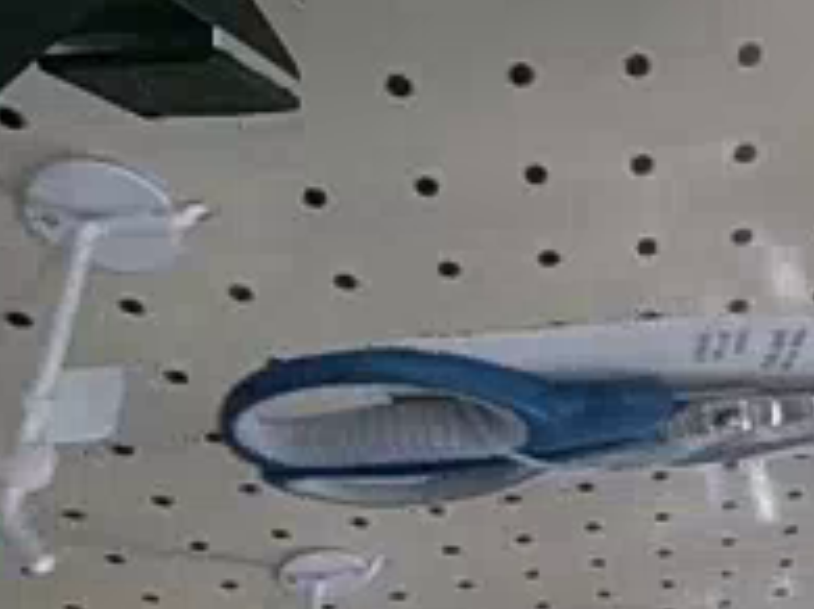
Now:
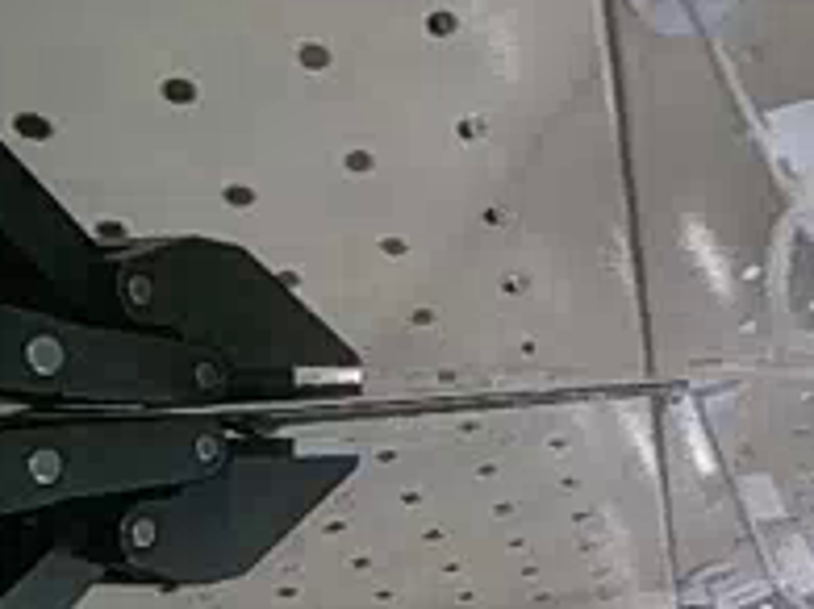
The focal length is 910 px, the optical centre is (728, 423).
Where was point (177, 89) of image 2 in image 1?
[743, 154]
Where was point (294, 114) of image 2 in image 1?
[807, 184]
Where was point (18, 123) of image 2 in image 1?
[634, 161]
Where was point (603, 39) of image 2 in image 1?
out of view
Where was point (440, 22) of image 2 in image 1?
out of view
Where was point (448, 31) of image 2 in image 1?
out of view
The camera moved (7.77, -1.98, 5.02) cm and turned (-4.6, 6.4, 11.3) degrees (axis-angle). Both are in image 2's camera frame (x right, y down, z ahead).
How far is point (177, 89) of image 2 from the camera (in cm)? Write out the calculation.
Match in image 1: (743, 154)
Lens distortion: small
Without the rotation = (743, 154) rotated by (4.6, -6.4, -11.3) degrees = (578, 83)
Disparity in x = 578 - 177 = 401 px
Pixels from centre = 578 - 728 = -150 px
Depth = (focal length × move right - pixels from centre × move ahead) / disparity = (910 × 7.77 - (-150) × 5.02) / 401 = (7070.7 - (-753)) / 401 = 7823.7 / 401 = 19.5 cm
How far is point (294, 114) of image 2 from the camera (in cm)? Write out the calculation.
Match in image 1: (807, 184)
Lens distortion: small
Without the rotation = (807, 184) rotated by (4.6, -6.4, -11.3) degrees = (650, 103)
Disparity in x = 650 - 294 = 356 px
Pixels from centre = 650 - 728 = -78 px
Depth = (focal length × move right - pixels from centre × move ahead) / disparity = (910 × 7.77 - (-78) × 5.02) / 356 = (7070.7 - (-391.56)) / 356 = 7462.26 / 356 = 21.0 cm
